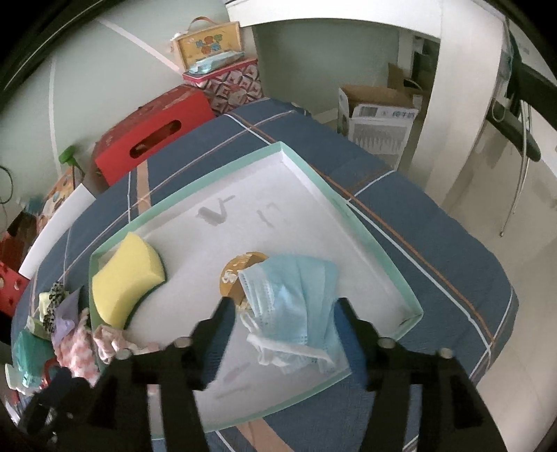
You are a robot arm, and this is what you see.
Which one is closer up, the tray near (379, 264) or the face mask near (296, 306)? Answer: The face mask, by the look of it.
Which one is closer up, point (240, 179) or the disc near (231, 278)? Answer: The disc near (231, 278), by the look of it.
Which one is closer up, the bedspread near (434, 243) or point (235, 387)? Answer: Point (235, 387), by the look of it.
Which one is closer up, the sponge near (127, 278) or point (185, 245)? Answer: The sponge near (127, 278), by the look of it.
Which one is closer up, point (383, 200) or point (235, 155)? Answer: Point (383, 200), by the look of it.
